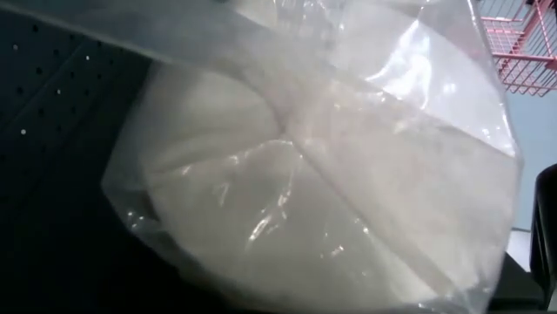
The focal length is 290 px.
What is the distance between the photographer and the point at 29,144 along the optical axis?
25.7 cm

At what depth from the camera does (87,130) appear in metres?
0.302

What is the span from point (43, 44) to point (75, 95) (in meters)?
0.052

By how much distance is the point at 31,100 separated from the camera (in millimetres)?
253

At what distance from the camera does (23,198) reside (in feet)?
0.850

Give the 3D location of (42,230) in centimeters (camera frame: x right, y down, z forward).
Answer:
(-21.0, 6.1, 25.4)

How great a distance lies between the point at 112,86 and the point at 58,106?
67 millimetres

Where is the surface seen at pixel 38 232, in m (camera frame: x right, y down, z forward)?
(-0.212, 0.062, 0.253)

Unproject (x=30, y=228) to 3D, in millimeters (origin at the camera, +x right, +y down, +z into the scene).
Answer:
(-219, 59, 253)

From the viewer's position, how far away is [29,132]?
0.837 ft

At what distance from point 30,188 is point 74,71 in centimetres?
12.0

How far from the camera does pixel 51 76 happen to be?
0.871 ft

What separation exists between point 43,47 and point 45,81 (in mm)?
30

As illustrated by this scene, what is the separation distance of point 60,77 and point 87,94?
3.3cm

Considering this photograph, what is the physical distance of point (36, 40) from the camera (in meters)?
0.247

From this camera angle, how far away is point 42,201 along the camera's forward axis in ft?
0.867

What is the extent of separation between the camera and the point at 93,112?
12.30 inches
